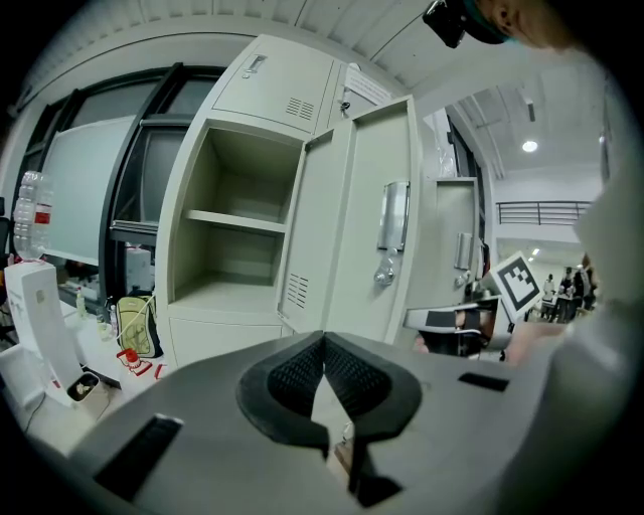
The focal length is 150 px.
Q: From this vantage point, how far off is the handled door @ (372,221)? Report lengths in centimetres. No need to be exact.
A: About 20 cm.
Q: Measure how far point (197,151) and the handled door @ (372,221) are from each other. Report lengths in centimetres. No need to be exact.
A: It comes to 40 cm.
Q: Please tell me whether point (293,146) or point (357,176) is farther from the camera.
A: point (293,146)
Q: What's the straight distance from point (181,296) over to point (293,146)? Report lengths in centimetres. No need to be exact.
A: I'd say 47 cm.
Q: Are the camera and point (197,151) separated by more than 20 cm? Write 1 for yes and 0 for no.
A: 1
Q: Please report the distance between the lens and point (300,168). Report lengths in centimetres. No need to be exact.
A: About 32 cm.
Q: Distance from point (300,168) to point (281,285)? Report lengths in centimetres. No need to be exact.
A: Around 27 cm, point to point.
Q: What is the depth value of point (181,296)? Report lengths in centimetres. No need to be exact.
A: It's about 29 cm away.
